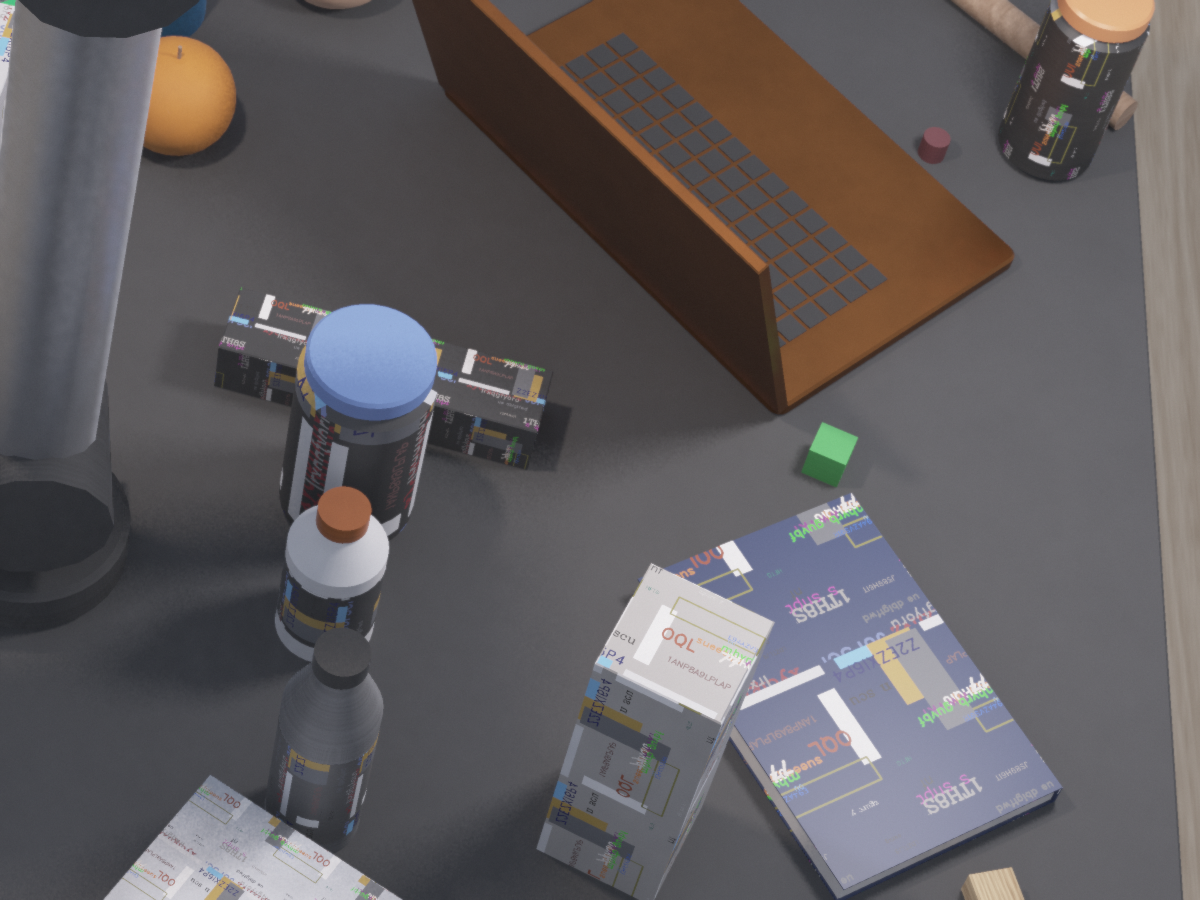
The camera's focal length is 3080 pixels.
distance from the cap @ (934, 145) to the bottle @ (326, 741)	2 ft
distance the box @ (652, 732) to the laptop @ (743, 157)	2 ft
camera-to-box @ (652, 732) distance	5 ft
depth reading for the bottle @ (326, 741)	5 ft
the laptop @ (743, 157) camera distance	7 ft
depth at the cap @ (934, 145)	7 ft
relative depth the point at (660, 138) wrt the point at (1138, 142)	-4 ft
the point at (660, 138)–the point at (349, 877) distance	2 ft
